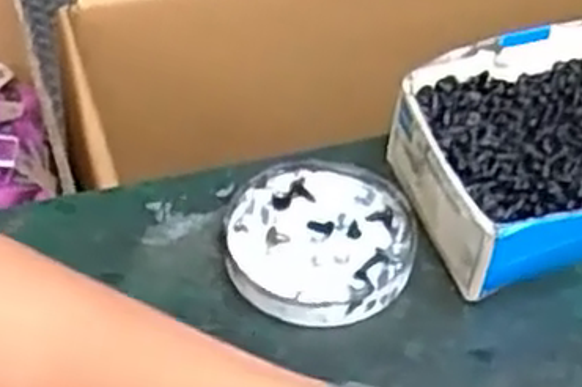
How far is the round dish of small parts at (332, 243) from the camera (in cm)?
46.6
